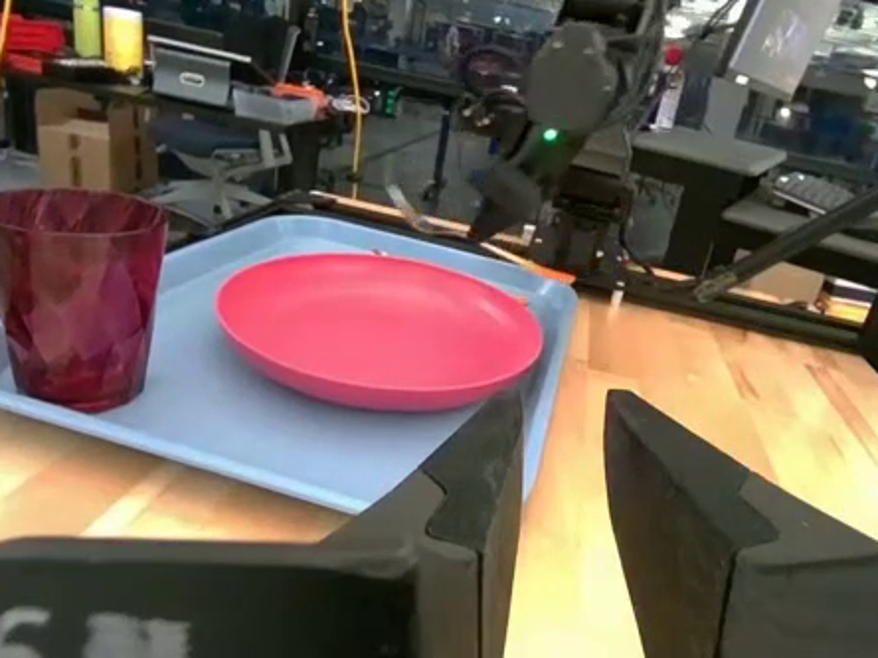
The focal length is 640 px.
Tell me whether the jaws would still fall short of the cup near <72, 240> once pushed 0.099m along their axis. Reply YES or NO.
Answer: YES.
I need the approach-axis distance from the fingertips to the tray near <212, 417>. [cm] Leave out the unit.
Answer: 25.7
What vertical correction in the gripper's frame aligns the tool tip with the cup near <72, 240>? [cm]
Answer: 2.4 down
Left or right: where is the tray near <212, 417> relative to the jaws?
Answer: left
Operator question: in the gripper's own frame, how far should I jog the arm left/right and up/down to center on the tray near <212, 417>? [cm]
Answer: 19.3 left, then 14.6 down
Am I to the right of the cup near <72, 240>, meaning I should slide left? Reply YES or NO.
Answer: YES.
